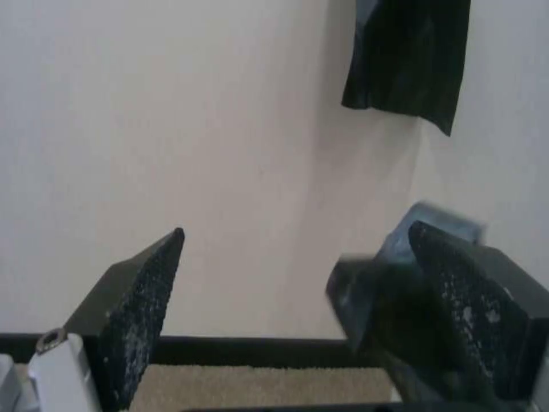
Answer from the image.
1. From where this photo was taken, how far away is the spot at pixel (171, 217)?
0.461 metres
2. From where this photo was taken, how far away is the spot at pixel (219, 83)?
0.388 metres
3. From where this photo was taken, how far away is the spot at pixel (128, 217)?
0.456 metres
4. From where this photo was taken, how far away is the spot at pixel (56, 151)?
0.421 metres
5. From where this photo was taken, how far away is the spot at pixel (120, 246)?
0.477 metres
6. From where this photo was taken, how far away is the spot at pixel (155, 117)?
0.401 metres
